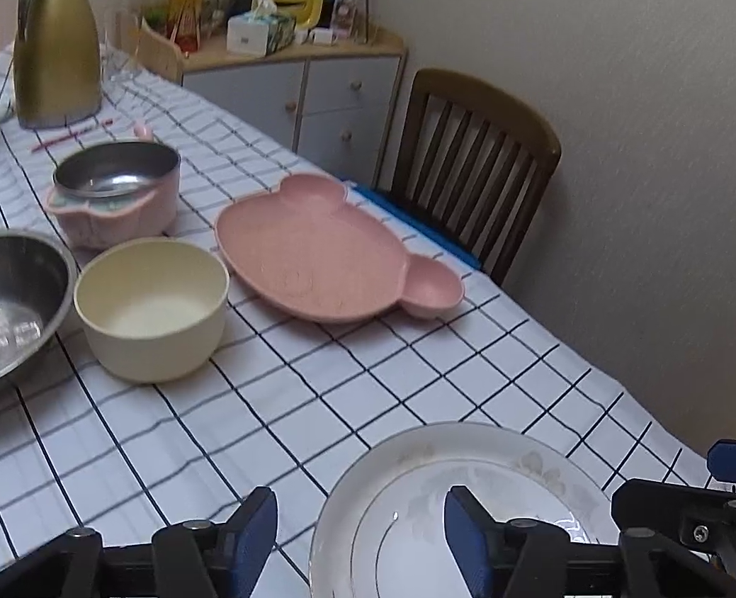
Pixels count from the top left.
**I'm trying to tell which is farther from the camera, the cream bowl near x=151, y=305 or pixel x=723, y=114.**
pixel x=723, y=114

**Give the depth of the pink bear-shaped plate near x=328, y=254 relative to the camera.**
49.4 centimeters

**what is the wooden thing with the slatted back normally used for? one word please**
sitting

**Quick one: depth of the gold jug near x=57, y=38?**
58.4 centimeters

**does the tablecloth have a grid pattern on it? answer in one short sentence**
yes, it's white with dark grid lines.

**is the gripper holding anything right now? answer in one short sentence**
no, the gripper's jaws are open and empty.

